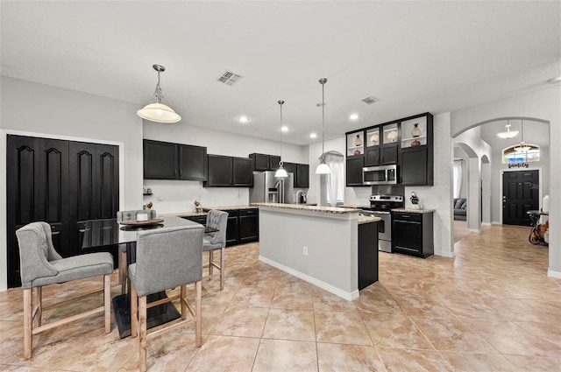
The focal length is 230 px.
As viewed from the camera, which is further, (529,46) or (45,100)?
(45,100)

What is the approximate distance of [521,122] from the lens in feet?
21.8

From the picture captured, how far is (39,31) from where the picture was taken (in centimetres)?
213

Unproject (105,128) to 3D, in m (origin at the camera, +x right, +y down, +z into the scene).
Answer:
(-2.73, -0.90, 3.57)

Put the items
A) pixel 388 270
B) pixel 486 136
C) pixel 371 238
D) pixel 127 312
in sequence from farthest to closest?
pixel 486 136
pixel 388 270
pixel 371 238
pixel 127 312

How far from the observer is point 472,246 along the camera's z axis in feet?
16.9

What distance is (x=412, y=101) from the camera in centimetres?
383

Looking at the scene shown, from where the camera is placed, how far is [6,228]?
2.93m

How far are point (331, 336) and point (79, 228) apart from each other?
3.69 meters

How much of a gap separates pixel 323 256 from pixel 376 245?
778mm

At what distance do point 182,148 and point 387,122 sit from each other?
441 centimetres

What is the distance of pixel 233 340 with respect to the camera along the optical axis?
78.2 inches

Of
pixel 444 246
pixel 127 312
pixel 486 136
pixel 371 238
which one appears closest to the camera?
pixel 127 312

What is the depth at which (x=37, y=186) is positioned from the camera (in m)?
3.09

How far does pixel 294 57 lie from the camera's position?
8.30 feet

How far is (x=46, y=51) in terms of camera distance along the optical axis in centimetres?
243

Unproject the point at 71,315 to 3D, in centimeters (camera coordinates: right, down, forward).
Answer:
(-215, 133, 235)

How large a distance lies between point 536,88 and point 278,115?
156 inches

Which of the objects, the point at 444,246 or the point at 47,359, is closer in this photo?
the point at 47,359

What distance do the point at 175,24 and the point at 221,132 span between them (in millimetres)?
3760

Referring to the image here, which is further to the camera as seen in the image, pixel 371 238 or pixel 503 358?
pixel 371 238

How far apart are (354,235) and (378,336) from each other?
1.04 metres

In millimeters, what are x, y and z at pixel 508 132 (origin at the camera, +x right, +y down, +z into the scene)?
(6071, -1422, 6086)
